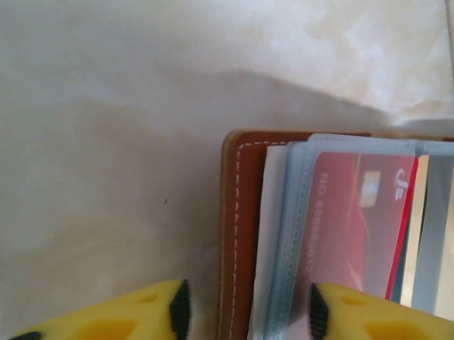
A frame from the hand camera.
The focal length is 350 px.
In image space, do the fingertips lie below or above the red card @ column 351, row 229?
In the picture, the fingertips are below the red card @ column 351, row 229.
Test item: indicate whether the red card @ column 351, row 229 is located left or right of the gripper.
My answer: right.
